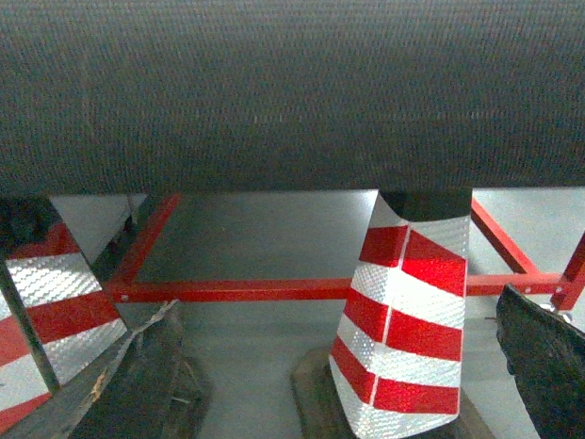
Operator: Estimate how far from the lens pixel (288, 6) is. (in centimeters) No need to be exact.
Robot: It's 11 centimeters away.
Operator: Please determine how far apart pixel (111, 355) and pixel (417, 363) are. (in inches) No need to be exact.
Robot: roughly 24 inches
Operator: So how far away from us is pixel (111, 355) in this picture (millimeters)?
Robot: 76 millimeters or so.
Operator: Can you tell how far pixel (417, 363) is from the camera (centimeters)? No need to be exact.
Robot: Its depth is about 60 centimeters.
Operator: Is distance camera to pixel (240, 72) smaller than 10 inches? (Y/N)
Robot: Y
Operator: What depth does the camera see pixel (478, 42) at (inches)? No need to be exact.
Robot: 4 inches from the camera.
